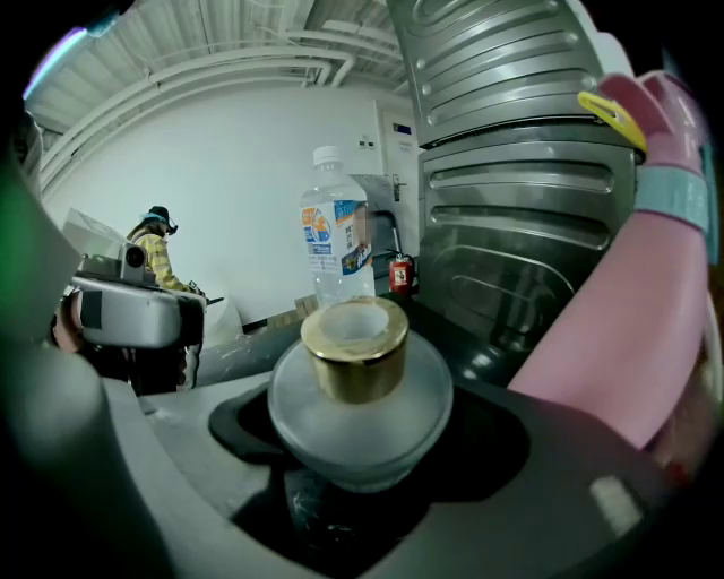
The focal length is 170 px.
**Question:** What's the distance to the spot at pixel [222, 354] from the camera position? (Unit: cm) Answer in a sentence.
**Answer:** It's 17.3 cm away.

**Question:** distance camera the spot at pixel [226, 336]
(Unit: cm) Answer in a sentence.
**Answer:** It's roughly 124.3 cm from the lens.

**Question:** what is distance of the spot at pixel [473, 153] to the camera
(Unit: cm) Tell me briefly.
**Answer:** 28.6 cm, roughly.

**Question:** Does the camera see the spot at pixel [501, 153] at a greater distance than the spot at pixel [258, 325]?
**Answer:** no

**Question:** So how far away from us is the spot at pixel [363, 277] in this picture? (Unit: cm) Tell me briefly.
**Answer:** About 19.5 cm.

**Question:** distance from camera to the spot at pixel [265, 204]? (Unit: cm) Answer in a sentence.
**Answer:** That's 138.9 cm.

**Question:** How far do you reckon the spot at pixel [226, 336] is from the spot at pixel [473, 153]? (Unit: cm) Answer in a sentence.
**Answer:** I get 189.9 cm.

